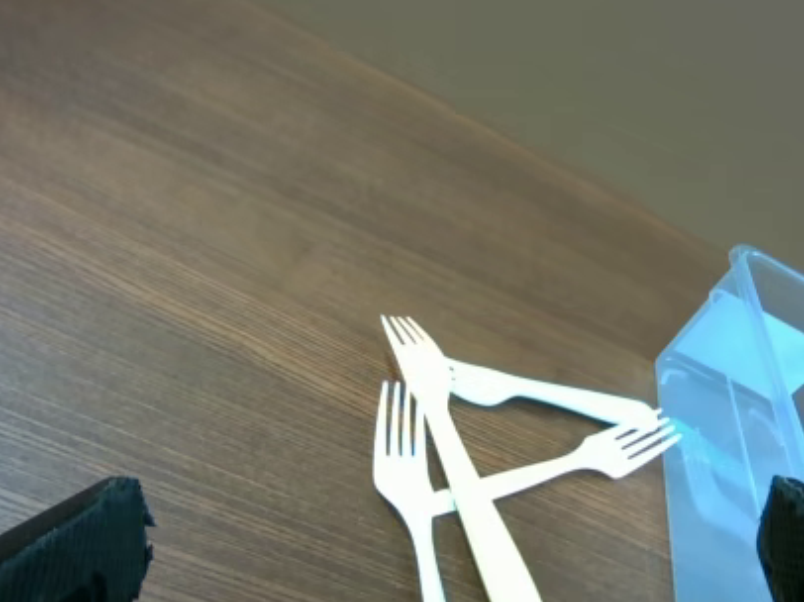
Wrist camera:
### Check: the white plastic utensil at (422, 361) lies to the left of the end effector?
Yes.

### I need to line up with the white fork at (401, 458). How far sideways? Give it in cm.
Left by 2.5 cm.

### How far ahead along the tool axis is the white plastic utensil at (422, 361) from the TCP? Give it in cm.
19.6 cm.

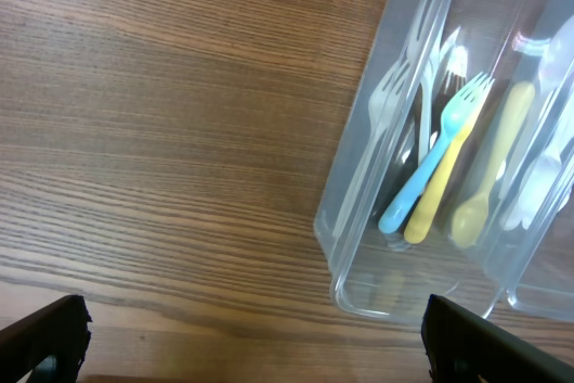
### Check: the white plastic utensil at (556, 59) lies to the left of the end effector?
No.

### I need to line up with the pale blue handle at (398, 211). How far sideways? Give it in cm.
Right by 13.4 cm.

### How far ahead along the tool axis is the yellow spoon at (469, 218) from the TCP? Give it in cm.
23.0 cm.

